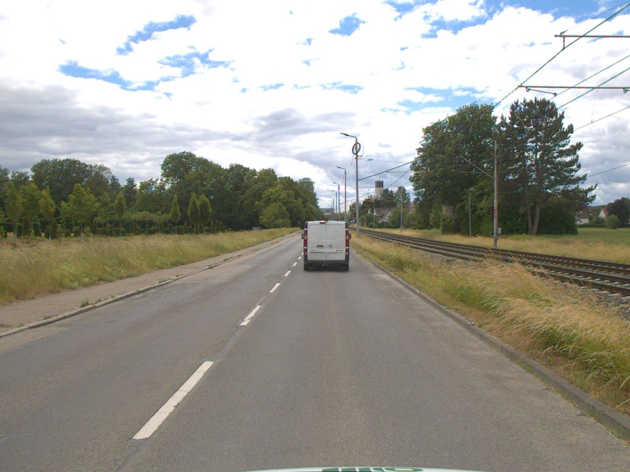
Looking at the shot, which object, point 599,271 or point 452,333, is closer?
point 452,333

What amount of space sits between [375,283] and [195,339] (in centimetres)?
1094

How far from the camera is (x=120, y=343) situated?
31.0ft

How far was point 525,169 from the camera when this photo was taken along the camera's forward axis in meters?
76.0

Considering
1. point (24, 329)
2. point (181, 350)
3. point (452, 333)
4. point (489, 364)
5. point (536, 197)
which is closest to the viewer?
point (489, 364)

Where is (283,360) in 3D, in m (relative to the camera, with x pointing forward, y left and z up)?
(7.94, 0.39, -1.47)

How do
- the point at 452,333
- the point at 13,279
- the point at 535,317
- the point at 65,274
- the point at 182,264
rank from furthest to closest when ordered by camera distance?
the point at 182,264
the point at 65,274
the point at 13,279
the point at 452,333
the point at 535,317

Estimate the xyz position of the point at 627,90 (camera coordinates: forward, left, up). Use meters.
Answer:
(20.64, -10.33, 4.59)

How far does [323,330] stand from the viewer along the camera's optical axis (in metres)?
10.2

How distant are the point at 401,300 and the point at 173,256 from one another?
673 inches

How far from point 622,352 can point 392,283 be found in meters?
14.7

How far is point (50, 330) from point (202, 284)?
9.43 metres

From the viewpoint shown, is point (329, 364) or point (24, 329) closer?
point (329, 364)

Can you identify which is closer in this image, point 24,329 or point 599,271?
point 24,329

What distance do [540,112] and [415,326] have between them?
69.9 m

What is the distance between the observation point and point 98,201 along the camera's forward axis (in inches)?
2532

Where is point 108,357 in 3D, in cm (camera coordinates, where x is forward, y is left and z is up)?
(830, 265, -149)

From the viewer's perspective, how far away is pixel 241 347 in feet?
28.4

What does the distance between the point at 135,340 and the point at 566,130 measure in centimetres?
7326

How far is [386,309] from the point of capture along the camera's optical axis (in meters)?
13.2

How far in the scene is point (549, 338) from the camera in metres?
7.74

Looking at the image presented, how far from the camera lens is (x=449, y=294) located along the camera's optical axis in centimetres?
1455

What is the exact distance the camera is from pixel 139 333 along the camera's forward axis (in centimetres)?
1032
